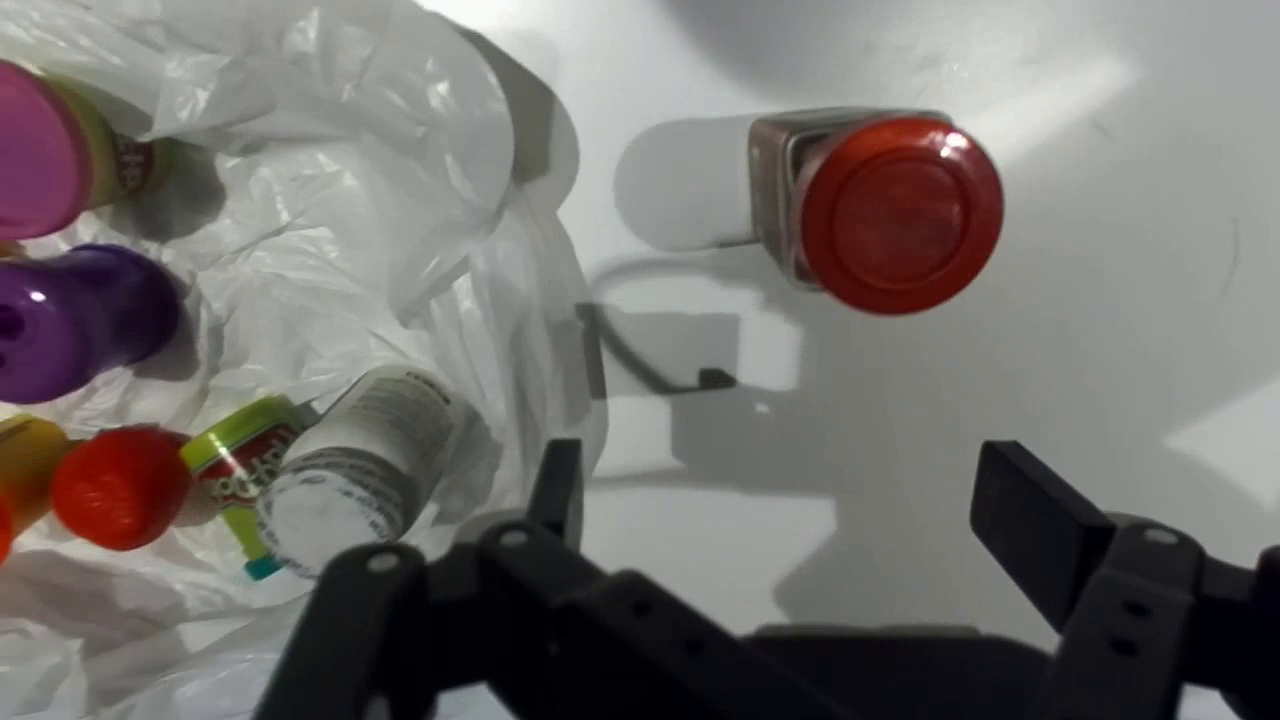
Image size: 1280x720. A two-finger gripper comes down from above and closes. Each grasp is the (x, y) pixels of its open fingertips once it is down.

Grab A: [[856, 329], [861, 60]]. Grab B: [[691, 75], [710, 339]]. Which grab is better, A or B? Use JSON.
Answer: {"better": "A", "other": "misses"}

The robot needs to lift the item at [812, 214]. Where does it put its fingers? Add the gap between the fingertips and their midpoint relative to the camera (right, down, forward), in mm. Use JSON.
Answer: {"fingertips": [[792, 328], [942, 78]], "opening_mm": 70, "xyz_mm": [55, -39, 186]}

